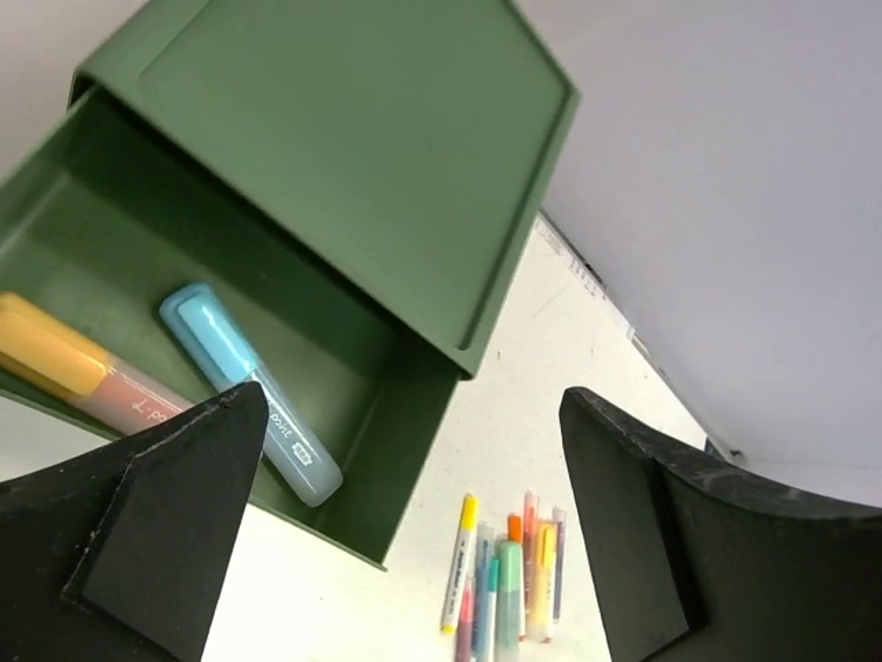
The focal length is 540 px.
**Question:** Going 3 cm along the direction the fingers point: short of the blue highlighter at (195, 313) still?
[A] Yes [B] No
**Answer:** [A] Yes

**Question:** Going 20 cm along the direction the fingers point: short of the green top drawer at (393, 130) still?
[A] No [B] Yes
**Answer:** [A] No

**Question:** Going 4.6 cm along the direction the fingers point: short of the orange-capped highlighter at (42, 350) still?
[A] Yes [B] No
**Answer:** [B] No

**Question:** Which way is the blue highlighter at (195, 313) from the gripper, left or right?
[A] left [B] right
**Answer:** [A] left

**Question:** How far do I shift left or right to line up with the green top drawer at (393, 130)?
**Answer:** left: 12 mm

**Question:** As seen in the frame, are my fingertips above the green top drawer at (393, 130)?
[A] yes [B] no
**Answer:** [B] no

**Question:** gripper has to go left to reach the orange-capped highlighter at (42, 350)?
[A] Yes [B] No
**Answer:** [A] Yes

